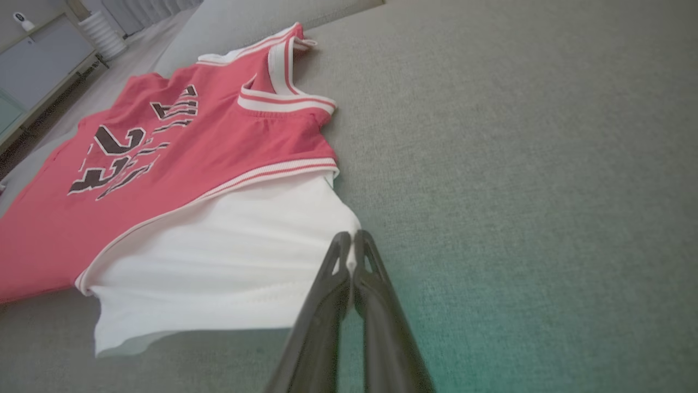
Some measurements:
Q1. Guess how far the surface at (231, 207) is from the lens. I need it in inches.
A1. 6.6 in.

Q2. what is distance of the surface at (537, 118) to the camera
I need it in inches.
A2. 6.4 in.

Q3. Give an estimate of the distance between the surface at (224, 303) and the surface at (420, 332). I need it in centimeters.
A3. 10.3 cm.

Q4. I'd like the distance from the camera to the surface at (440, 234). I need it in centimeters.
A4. 14.5 cm.

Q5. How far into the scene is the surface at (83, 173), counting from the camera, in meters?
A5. 0.265 m.

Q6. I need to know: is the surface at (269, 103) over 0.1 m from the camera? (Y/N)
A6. Y.

